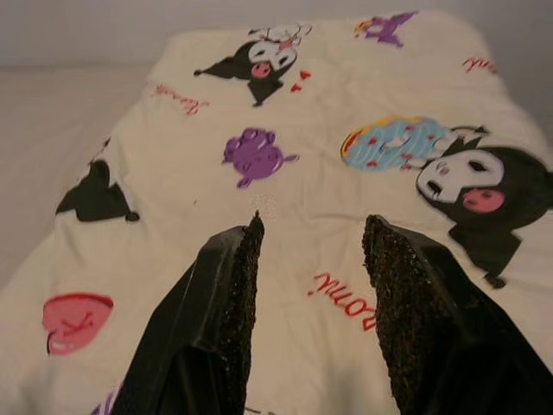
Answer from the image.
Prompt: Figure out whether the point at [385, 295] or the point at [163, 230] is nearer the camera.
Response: the point at [385, 295]

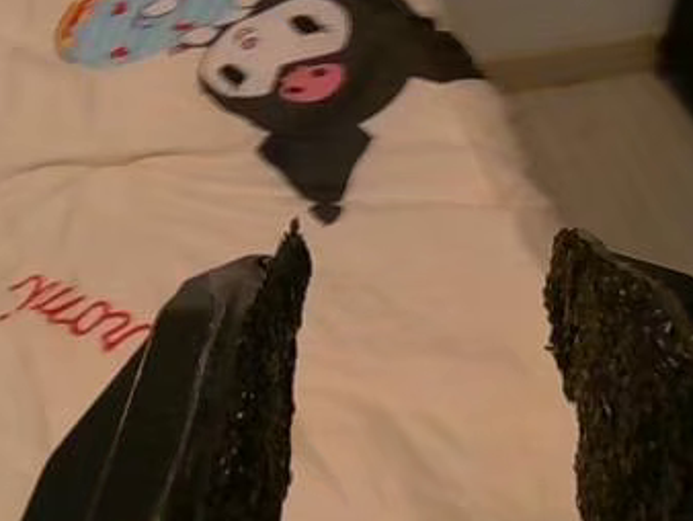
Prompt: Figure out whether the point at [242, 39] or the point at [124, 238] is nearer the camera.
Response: the point at [124, 238]

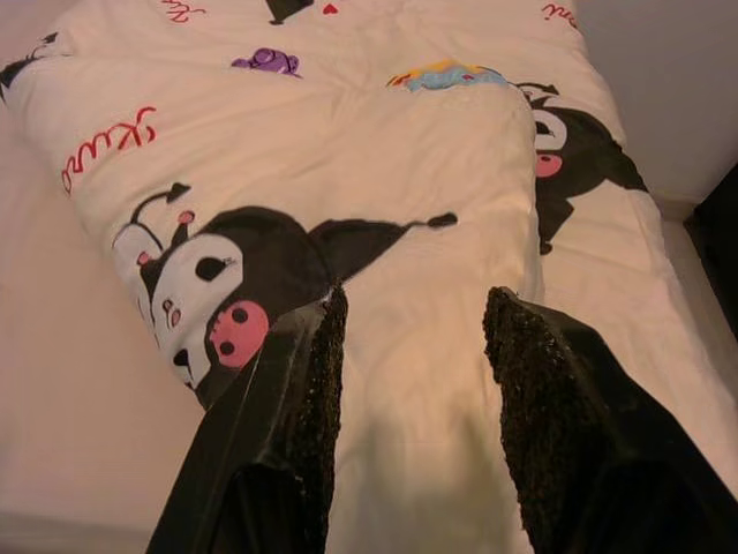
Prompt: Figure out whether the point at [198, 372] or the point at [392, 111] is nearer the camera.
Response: the point at [198, 372]

